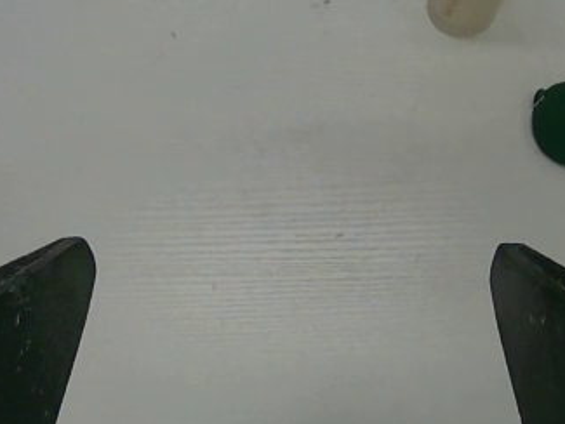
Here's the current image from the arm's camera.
farther item, the spot at pixel (54, 258) vs the spot at pixel (98, 183): spot at pixel (98, 183)
depth of the spot at pixel (487, 358) (inches): 14.2
the spot at pixel (228, 388) depth (from camera) (inches): 14.4
Euclidean the spot at pixel (228, 388)–the spot at pixel (529, 376) (inches): 10.3
estimated depth of the spot at pixel (306, 11) (inches): 16.0
which nearer the spot at pixel (529, 376) or the spot at pixel (13, 21): spot at pixel (529, 376)
